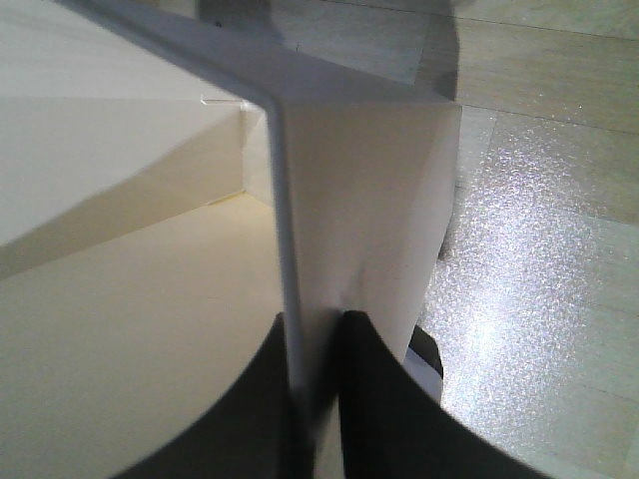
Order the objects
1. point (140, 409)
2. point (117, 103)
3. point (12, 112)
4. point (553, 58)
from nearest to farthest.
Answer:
point (140, 409) → point (12, 112) → point (117, 103) → point (553, 58)

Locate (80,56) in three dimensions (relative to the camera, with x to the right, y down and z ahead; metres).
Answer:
(-0.169, -0.118, 0.353)

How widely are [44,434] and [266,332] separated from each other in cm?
14.3

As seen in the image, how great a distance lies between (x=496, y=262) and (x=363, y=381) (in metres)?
0.595

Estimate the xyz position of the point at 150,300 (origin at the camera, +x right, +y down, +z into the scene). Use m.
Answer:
(-0.120, 0.056, 0.352)

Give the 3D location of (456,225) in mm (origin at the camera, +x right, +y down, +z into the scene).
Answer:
(182, 4, 659)

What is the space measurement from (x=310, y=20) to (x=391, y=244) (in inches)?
23.85

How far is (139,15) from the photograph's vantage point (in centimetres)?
13.2

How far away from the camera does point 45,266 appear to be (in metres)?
0.398

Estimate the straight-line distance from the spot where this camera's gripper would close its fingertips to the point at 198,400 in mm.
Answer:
166

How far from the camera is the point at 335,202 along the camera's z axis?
0.120 metres

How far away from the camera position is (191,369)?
0.274 m

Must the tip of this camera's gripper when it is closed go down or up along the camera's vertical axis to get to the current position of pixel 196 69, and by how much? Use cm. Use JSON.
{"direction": "up", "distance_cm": 5.5}

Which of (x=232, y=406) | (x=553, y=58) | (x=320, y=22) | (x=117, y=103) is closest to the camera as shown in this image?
(x=232, y=406)

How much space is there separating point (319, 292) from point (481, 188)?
1.885 feet

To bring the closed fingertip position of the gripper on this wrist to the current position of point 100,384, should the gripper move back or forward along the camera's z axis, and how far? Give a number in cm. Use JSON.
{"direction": "forward", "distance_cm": 15.2}

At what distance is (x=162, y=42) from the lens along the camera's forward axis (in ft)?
0.380

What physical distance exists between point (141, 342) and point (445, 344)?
0.477 m

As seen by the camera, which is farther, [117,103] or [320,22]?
[320,22]

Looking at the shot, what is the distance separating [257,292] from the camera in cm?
39.4

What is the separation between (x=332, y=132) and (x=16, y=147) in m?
0.312

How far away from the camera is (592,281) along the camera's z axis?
0.613m

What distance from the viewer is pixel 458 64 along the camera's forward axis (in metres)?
0.615

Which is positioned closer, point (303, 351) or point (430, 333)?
point (303, 351)

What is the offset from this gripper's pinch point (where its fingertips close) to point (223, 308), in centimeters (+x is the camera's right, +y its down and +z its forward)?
(-6.7, 3.0, 22.2)

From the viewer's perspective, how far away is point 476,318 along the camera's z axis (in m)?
0.660

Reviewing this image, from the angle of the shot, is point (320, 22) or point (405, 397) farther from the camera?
point (320, 22)
